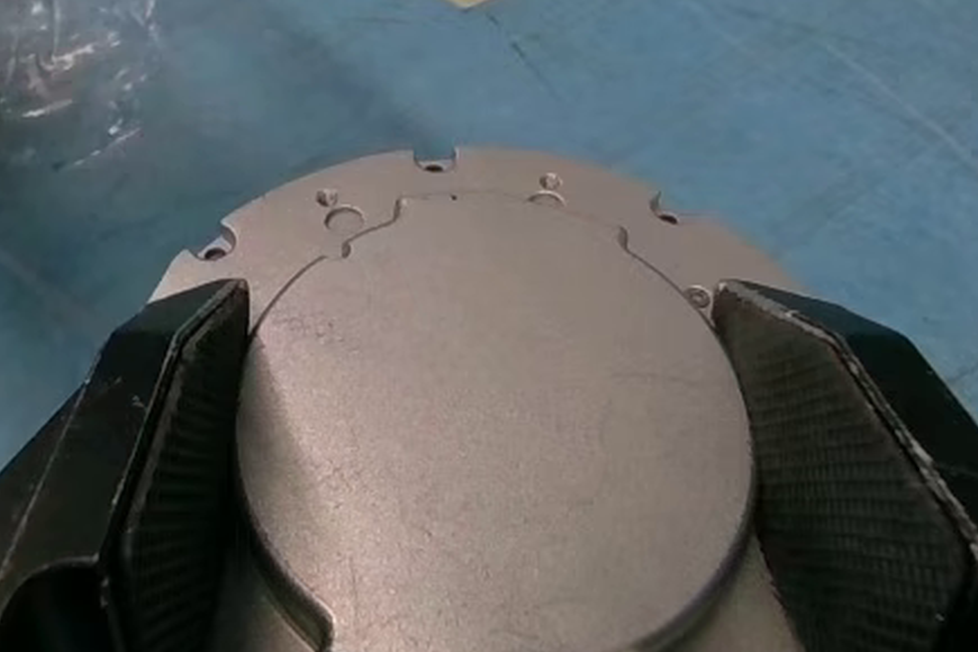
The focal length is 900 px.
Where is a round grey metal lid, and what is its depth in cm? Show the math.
Pixel: (493, 439)
Edge pixels: (250, 513), (712, 336)
Size in the image = sqrt((712 - 250)^2 + (513 - 336)^2) = 495 px
Actual size: about 5.2 cm
Depth = focal length * actual size / size in the image = 900 * 5.2 / 495 = 9.5 cm
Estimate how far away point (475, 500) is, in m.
0.08
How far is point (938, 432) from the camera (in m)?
0.07
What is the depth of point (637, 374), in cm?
9.3
